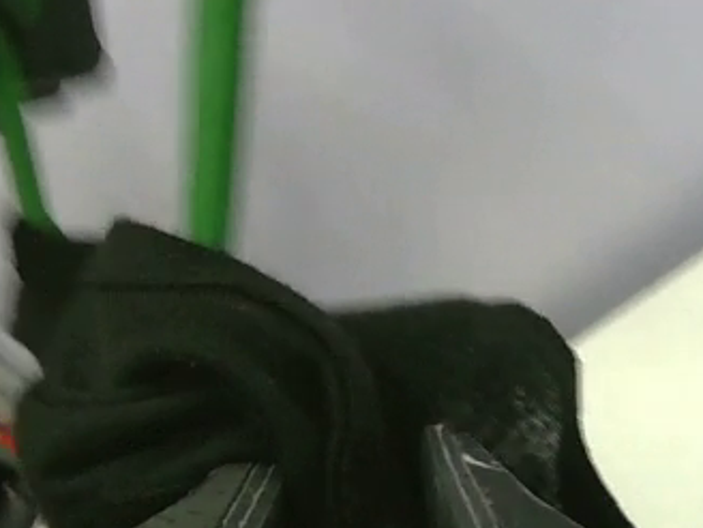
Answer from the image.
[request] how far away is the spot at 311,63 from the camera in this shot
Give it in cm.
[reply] Around 58.5 cm.
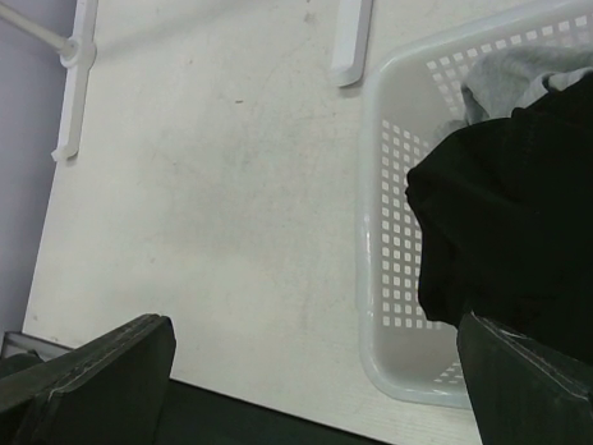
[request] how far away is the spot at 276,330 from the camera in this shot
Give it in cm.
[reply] Around 52.9 cm.
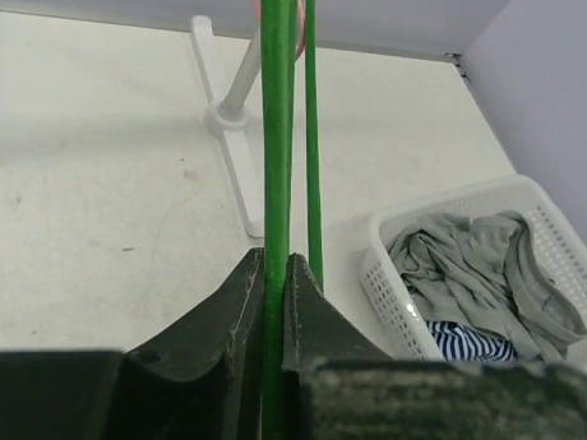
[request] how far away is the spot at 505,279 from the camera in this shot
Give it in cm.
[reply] Around 61.4 cm.
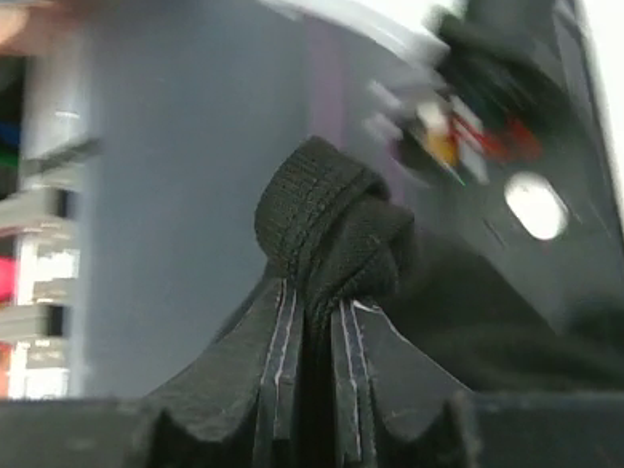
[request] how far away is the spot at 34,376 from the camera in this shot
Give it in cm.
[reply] Around 63.9 cm.
